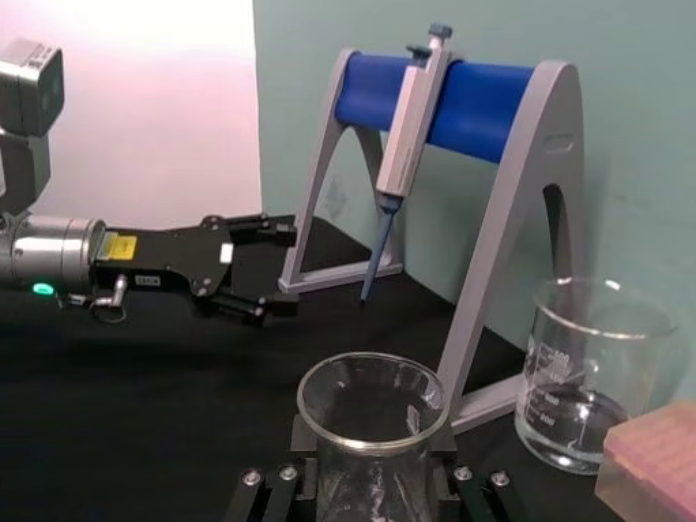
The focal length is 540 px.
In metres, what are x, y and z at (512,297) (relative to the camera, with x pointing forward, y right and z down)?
(0.542, 0.167, 0.037)

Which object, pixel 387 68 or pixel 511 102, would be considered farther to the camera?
pixel 387 68

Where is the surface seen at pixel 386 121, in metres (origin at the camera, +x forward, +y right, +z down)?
(0.500, 0.036, -0.130)

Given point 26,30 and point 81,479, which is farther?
point 26,30

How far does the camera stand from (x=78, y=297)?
1.362 feet

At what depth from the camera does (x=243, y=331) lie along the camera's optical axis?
1.800ft

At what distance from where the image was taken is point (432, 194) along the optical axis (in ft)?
2.094

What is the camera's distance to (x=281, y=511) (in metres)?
0.136

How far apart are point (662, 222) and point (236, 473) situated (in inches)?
14.02

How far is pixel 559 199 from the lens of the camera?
1.277 ft

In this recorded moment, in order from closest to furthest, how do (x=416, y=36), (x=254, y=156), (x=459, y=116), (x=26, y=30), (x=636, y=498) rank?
(x=636, y=498), (x=459, y=116), (x=416, y=36), (x=26, y=30), (x=254, y=156)

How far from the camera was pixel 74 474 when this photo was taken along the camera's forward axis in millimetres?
364

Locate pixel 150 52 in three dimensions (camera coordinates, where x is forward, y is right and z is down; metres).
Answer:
(1.010, -0.374, -0.395)

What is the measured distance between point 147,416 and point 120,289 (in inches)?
4.36

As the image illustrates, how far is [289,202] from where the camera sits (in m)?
1.060

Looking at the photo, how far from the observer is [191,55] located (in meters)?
1.039

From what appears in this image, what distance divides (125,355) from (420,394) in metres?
0.405

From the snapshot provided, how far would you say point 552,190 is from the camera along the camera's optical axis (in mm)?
388

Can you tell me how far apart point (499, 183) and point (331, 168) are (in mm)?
510

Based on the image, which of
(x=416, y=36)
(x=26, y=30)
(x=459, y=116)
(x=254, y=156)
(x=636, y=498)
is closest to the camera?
(x=636, y=498)

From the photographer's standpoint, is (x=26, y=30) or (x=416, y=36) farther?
(x=26, y=30)

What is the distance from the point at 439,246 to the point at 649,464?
35.6cm

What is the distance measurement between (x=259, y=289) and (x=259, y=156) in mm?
593
